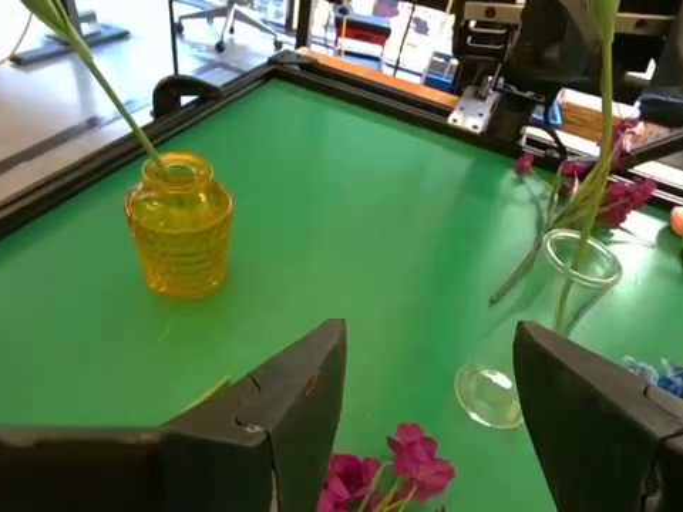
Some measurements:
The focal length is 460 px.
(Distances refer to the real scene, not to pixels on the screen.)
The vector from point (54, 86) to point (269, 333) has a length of 262.4 cm.
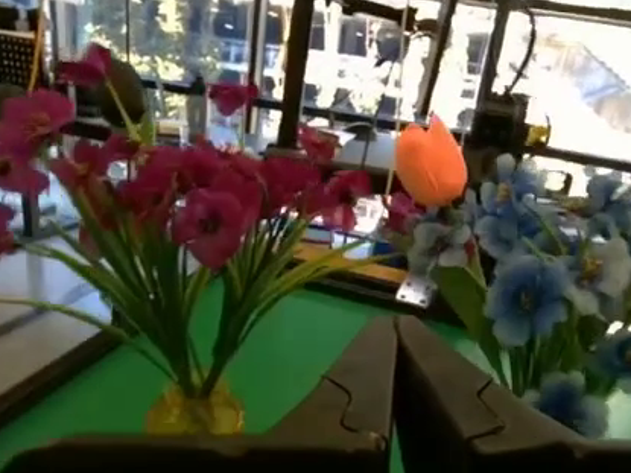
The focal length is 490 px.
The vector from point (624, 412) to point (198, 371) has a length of 51.4 cm.
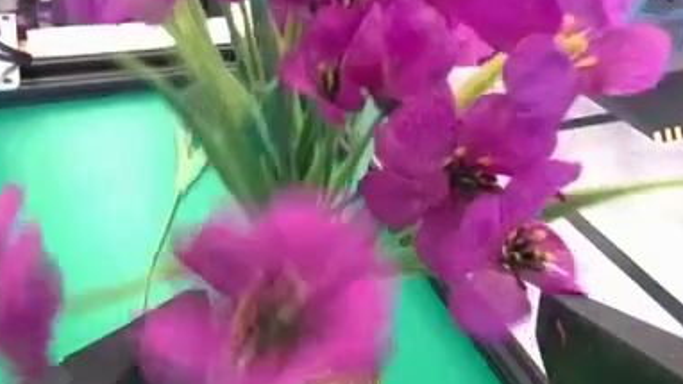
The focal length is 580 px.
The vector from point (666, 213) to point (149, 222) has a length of 206.4 cm.
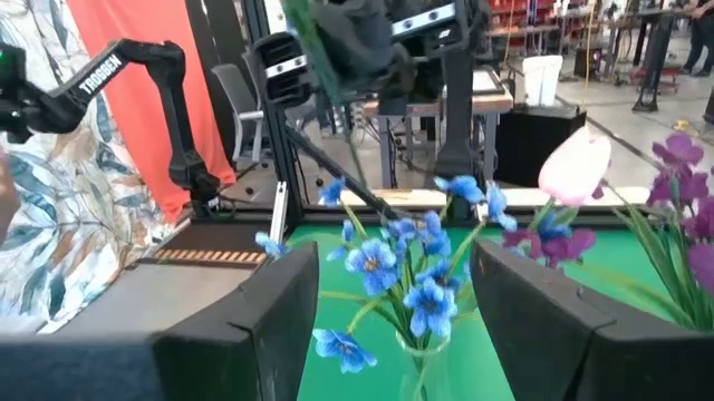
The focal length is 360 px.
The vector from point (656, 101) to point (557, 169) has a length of 524.4 cm.
